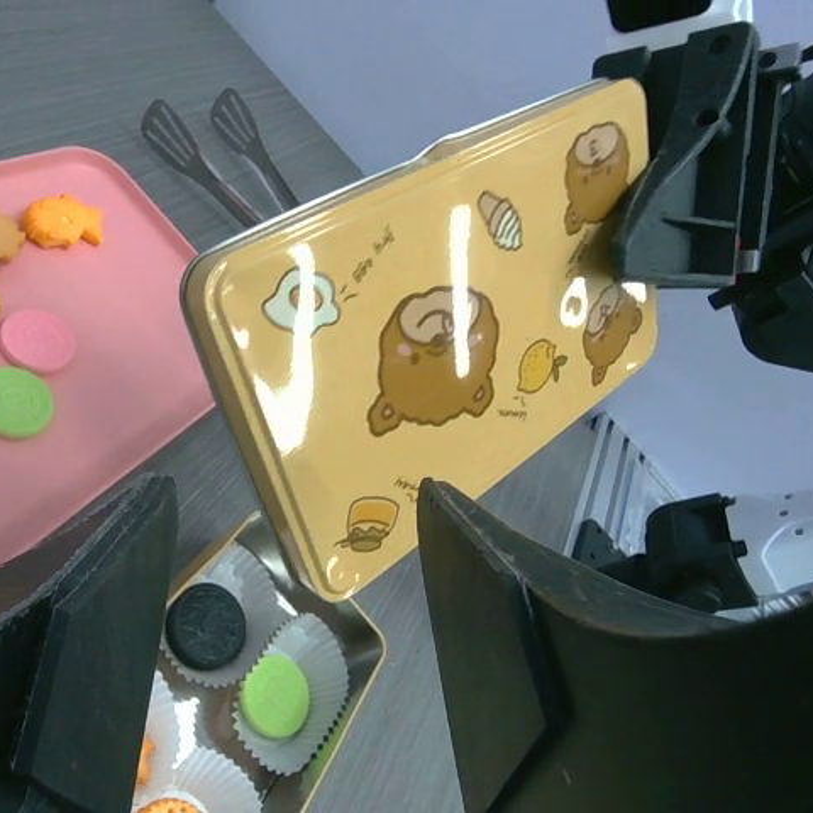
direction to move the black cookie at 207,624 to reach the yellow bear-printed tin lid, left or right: right
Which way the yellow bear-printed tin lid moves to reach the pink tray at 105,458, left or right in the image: left.
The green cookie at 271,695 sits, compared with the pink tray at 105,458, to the right in the photo.
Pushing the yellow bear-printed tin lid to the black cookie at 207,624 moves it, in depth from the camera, farther
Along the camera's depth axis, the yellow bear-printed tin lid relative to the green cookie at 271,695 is closer.
